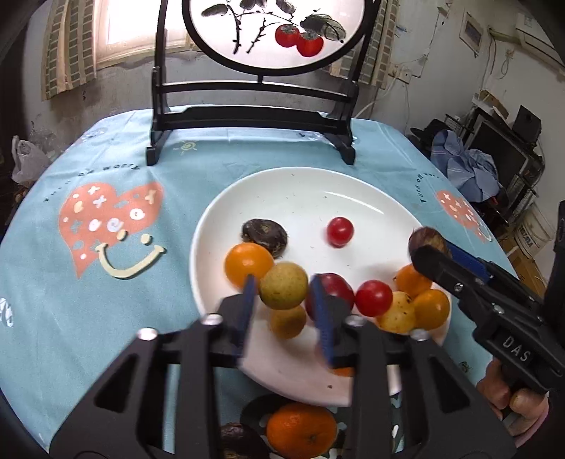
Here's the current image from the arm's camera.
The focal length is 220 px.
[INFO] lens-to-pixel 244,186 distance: 22.5 cm
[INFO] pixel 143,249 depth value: 18.0 cm
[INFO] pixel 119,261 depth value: 16.3 cm
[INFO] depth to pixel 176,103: 77.9 cm
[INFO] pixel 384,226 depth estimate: 25.2 cm
